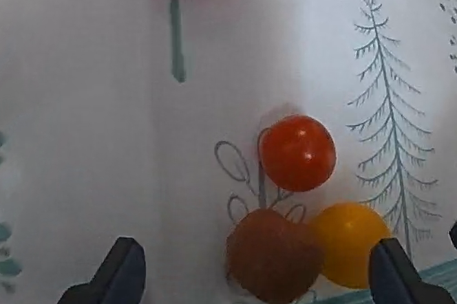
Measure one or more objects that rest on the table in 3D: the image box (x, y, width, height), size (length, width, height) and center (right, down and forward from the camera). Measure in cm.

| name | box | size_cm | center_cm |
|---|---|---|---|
| red cherry tomato | [259, 115, 77, 77] | [2.6, 2.2, 2.4] | [2.2, 0.2, 15.3] |

